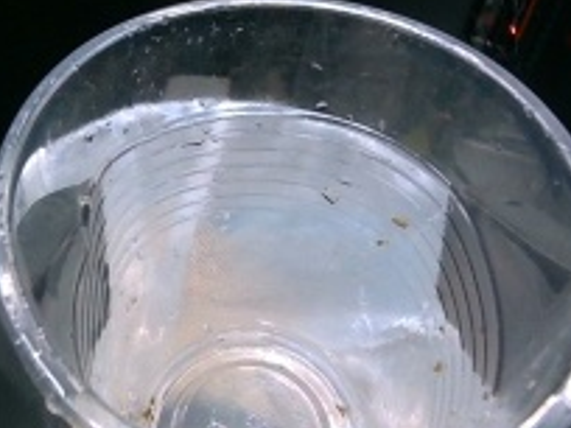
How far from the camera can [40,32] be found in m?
1.221

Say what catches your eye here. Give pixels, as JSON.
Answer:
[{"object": "clear plastic cup", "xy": [298, 269]}]

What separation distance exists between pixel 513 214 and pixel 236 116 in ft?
0.193

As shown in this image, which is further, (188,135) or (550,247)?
(188,135)

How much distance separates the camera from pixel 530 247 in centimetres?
9.7

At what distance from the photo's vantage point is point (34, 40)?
48.17 inches

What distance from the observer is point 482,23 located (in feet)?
6.019

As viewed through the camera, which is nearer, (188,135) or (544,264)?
(544,264)

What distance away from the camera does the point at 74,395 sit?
62 millimetres

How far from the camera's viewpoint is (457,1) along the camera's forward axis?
146.7 cm

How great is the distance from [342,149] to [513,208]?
46 mm

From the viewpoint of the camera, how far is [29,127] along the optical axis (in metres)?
0.081

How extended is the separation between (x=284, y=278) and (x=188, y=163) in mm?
41

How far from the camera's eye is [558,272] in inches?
3.54

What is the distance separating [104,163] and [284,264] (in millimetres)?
61

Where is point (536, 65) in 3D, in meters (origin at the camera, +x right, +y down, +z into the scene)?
(0.746, -0.448, 1.892)

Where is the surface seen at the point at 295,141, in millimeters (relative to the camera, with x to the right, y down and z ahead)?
(2, -16, 138)
